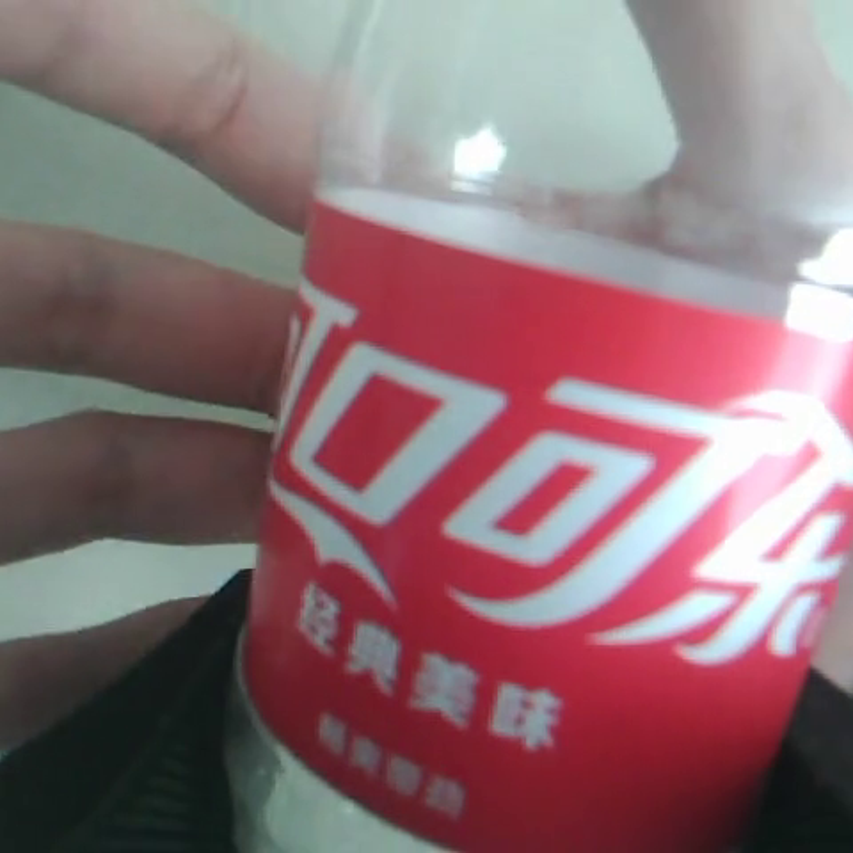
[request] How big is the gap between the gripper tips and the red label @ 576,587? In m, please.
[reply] 0.058
